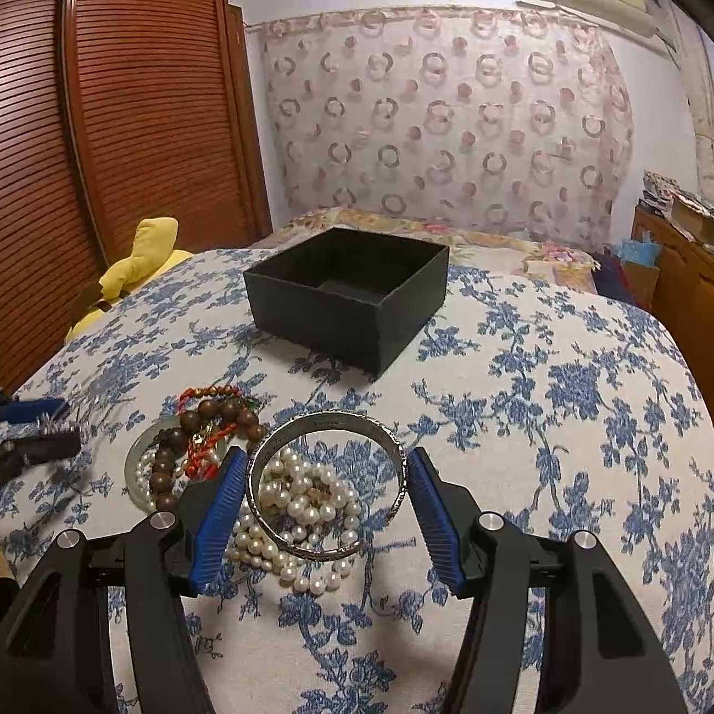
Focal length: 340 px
Of the black box and the blue floral cloth, which lies nearer to the camera?
Answer:
The blue floral cloth.
I'm curious how wide the black box is. Measure in millimetres.
Answer:
Roughly 158 mm.
